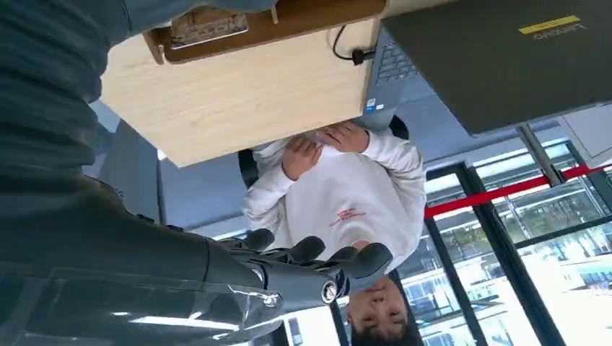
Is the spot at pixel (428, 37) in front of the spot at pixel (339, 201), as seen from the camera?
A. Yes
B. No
A
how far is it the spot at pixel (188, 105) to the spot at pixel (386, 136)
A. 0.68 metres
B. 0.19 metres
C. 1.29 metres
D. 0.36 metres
A
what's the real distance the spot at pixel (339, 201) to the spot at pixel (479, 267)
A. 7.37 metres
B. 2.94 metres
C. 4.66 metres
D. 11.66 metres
B
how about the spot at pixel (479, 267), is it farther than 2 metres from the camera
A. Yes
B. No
A
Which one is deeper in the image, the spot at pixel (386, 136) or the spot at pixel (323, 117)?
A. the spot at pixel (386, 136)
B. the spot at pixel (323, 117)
A
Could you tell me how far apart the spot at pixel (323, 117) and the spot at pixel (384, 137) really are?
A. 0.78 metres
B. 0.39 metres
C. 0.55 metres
B
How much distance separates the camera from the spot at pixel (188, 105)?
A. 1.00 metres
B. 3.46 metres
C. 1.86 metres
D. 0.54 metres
D
